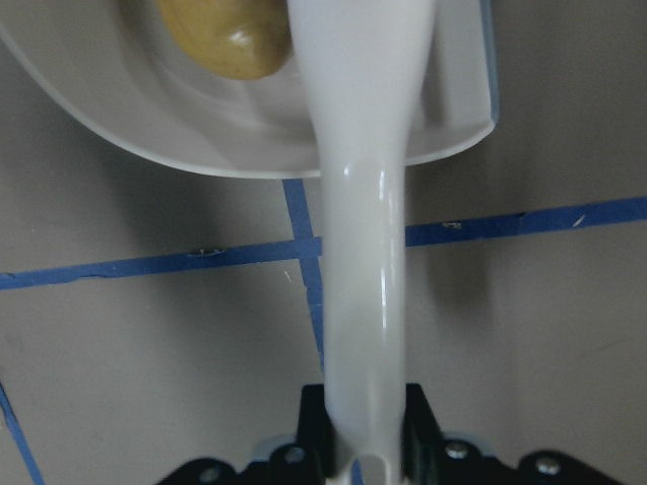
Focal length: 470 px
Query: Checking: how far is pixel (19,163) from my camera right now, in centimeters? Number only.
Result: 25.8
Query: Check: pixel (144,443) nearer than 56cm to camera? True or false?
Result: True.
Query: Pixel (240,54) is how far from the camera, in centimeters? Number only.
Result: 17.3
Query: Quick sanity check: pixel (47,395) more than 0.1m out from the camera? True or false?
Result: True.
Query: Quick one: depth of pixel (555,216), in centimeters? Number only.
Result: 19.7
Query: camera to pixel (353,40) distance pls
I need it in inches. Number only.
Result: 5.1
